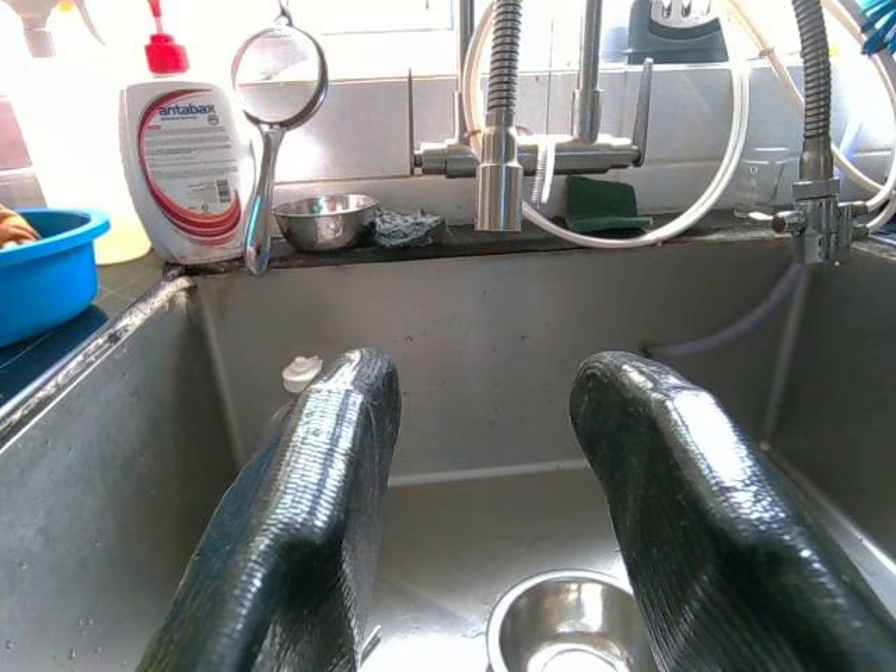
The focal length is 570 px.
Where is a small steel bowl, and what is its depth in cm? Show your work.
Location: (322, 223)
Endpoints: (281, 229), (372, 217)
Size in pixels = sqrt((372 - 281)**2 + (229 - 217)**2) = 92 px
Real size ~ 7.2 cm
Distance = focal length * real size / size in pixels = 570 * 7.2 / 92 = 44.6 cm
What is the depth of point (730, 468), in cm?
6.1
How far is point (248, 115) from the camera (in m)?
0.432
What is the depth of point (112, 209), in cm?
42.8
